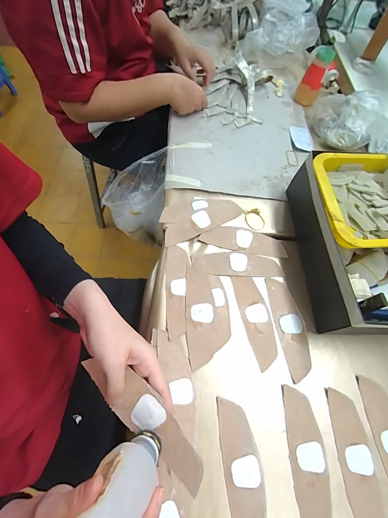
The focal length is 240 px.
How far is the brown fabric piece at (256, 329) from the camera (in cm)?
42.4
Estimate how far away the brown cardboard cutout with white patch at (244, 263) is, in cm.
46.6
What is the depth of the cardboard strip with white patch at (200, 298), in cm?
42.0
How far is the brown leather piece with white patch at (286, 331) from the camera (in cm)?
42.1
